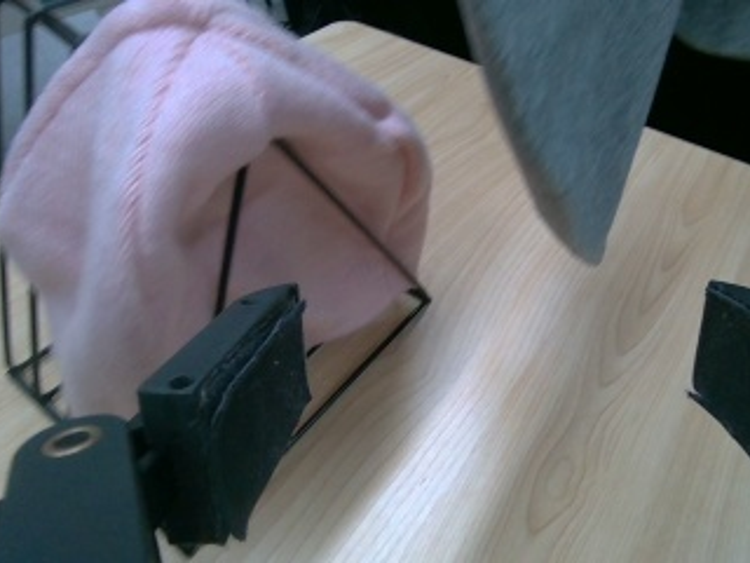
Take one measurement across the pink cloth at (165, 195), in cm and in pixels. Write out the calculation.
Actual size ≈ 12.5 cm
Edge pixels: (11, 258), (389, 106)
Apparent size = √((389 − 11)² + (258 − 106)²) = 407 px
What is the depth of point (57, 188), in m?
0.137
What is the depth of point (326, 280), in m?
0.239
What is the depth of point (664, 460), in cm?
27.7
